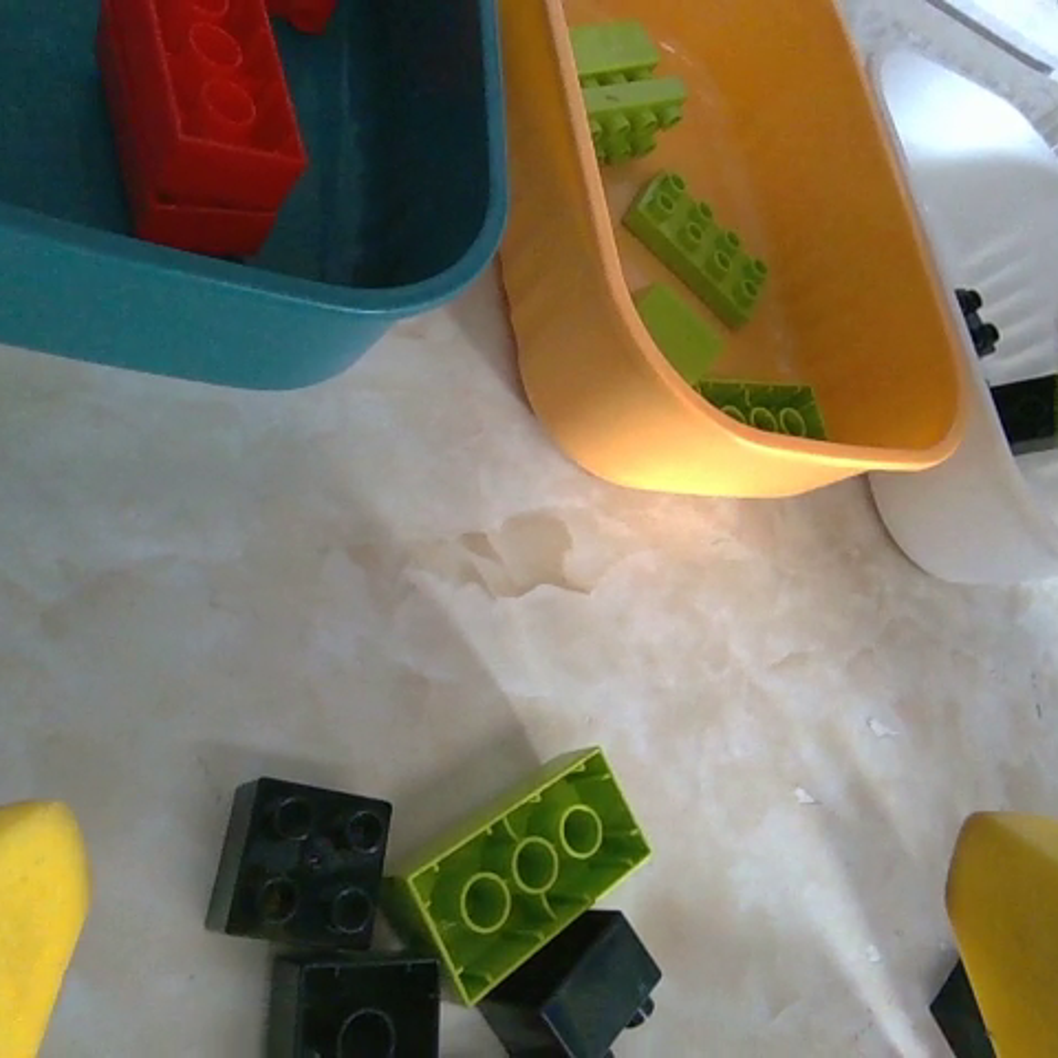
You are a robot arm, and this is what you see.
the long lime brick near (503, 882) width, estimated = 3.3 cm
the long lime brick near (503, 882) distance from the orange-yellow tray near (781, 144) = 32.3 cm
